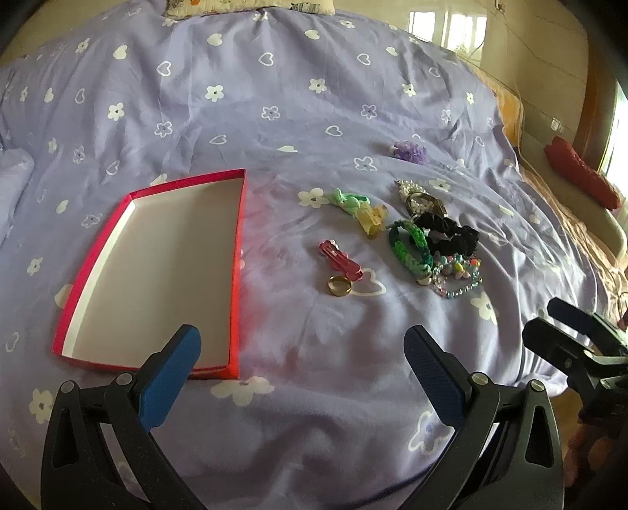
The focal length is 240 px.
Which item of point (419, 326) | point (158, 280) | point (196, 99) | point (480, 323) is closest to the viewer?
point (419, 326)

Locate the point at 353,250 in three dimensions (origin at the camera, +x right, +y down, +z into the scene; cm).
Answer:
(5.6, -0.9, 26.5)

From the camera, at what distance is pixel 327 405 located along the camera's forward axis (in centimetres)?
12.9

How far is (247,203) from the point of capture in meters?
0.322

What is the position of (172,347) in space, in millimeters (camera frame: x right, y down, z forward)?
(-52, 36, 82)

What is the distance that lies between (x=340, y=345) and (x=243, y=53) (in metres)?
0.619

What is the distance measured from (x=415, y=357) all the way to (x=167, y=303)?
0.222 m

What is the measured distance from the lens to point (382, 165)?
40.5 centimetres

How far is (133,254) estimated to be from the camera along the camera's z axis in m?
0.261

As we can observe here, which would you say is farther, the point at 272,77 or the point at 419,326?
the point at 272,77

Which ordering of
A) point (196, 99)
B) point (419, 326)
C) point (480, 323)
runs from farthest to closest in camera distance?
1. point (196, 99)
2. point (480, 323)
3. point (419, 326)

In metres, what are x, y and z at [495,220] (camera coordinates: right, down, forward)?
(0.340, -0.067, 0.325)

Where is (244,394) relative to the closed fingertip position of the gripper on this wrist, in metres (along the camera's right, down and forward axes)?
(-0.037, 0.052, 0.003)

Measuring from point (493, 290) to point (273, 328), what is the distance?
24.6 cm

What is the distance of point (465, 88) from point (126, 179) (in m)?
0.941

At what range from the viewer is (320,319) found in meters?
0.202

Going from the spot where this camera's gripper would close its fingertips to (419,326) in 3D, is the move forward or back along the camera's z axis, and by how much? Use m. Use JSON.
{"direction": "back", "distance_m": 0.028}

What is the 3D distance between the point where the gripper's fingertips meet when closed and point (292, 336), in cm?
6.8

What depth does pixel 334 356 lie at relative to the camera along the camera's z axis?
0.177 meters

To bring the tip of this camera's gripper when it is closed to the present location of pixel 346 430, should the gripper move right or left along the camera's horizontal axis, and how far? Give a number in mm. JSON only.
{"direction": "right", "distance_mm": 27}

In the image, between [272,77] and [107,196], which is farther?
[272,77]

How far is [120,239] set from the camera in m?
0.281

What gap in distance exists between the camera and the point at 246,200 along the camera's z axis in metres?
0.328

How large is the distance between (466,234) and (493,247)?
9.2 centimetres

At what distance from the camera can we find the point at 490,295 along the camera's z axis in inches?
8.32

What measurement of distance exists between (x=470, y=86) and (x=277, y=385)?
0.907m

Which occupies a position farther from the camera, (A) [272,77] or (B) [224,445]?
(A) [272,77]
